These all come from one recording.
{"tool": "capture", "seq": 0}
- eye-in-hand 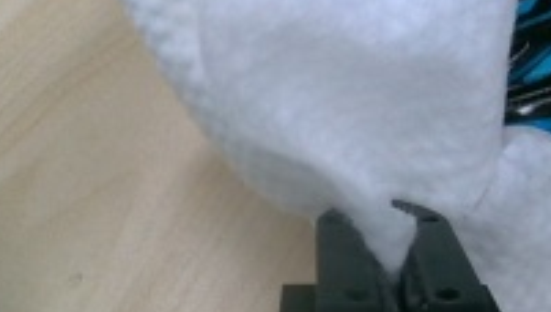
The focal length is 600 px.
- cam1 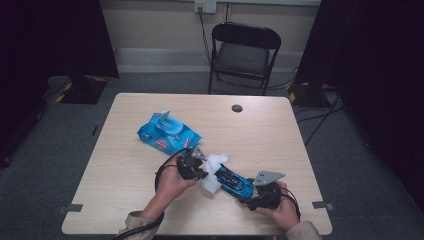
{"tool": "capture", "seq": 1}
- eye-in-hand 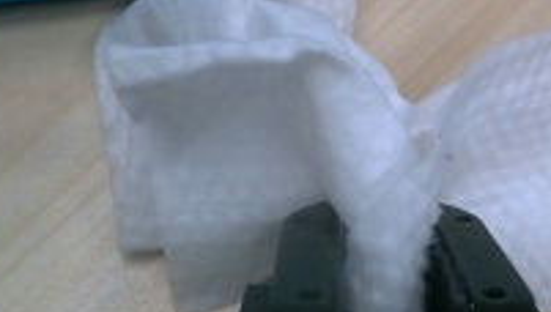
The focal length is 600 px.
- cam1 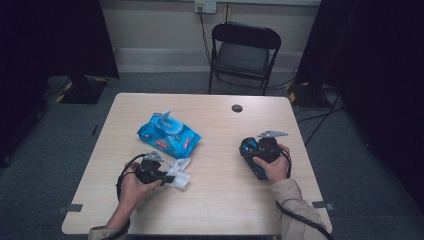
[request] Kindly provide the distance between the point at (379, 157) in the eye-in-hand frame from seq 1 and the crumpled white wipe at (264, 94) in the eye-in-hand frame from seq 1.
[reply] 0.020 meters.
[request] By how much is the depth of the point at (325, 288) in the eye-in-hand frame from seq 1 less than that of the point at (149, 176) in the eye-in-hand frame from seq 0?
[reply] 0.078 meters.
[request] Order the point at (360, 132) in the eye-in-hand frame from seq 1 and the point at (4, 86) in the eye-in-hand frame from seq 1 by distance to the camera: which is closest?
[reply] The point at (360, 132) in the eye-in-hand frame from seq 1.
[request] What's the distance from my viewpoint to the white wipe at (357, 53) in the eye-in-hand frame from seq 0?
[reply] 0.092 meters.
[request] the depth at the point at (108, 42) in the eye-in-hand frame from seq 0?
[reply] 0.165 meters.
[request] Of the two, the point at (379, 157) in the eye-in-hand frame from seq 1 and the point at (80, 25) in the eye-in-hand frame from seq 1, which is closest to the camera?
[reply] The point at (379, 157) in the eye-in-hand frame from seq 1.
